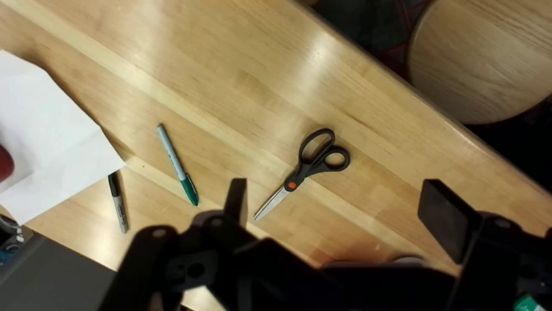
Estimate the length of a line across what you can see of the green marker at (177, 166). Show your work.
True size: about 13.8 cm
Opposite edges: (157, 125), (197, 205)
Apparent size = sqrt((197 - 157)^2 + (205 - 125)^2) = 89 px
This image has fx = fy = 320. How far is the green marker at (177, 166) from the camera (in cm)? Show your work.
Depth = focal length * true size / apparent size = 320 * 13.8 / 89 = 49.6 cm
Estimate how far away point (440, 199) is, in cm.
14.1
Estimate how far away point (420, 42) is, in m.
0.714
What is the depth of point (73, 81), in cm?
43.3
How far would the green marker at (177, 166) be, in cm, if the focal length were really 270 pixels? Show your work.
Depth = focal length * true size / apparent size = 270 * 13.8 / 89 = 41.9 cm
